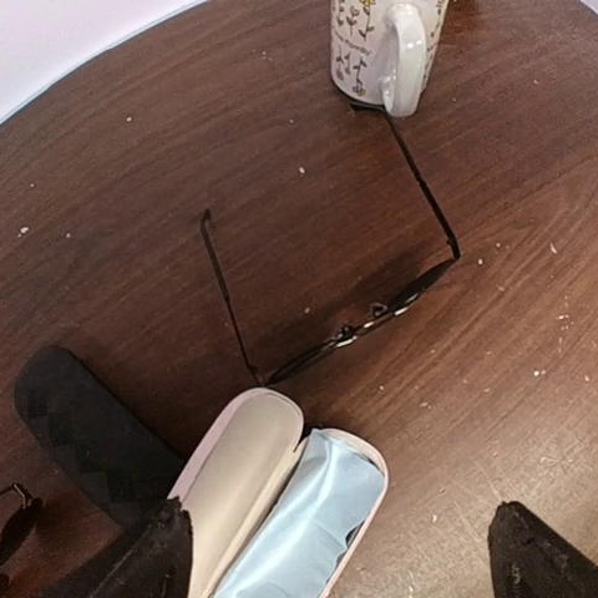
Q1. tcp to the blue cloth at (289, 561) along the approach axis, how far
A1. 0.075 metres

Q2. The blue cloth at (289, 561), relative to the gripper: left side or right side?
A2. Left

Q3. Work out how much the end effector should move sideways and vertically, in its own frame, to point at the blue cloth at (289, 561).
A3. Left by 0.030 metres, down by 0.139 metres

